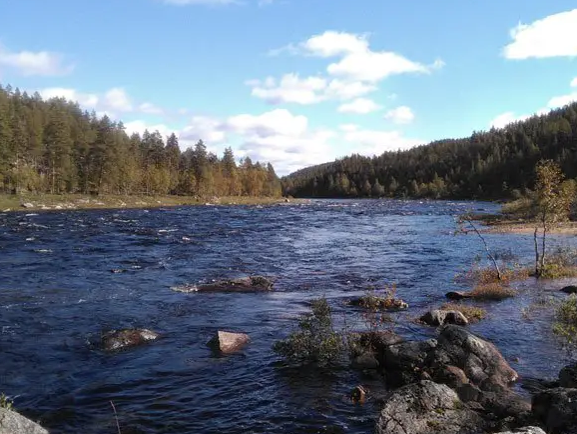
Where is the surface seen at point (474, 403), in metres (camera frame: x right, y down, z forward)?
(4.37, 4.37, 10.05)

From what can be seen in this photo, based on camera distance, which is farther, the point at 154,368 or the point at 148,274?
the point at 148,274

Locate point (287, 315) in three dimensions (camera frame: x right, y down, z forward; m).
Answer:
(-0.03, 4.30, 19.33)

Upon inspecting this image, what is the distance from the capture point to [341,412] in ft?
35.6

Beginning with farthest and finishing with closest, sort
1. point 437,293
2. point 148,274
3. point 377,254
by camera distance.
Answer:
1. point 377,254
2. point 148,274
3. point 437,293

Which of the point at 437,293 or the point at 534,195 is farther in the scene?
the point at 534,195

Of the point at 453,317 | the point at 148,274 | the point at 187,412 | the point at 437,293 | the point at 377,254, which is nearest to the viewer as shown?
the point at 187,412

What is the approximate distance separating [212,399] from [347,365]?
446cm

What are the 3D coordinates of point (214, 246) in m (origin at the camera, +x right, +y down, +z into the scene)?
(-6.69, 2.74, 41.13)

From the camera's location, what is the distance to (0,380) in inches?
516

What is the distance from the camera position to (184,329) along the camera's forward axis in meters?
17.8

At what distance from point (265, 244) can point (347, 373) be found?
98.3 feet

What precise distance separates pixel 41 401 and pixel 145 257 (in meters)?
23.1

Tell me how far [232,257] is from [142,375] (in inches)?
859

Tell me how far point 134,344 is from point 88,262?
1794cm

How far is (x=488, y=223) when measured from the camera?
6161cm

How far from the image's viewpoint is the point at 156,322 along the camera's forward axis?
61.2 feet

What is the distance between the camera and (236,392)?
12141 mm

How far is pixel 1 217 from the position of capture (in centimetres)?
6292

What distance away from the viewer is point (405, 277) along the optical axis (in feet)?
90.1

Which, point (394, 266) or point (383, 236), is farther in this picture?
point (383, 236)

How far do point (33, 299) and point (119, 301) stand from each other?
13.1 ft

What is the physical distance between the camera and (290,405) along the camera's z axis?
11286 millimetres
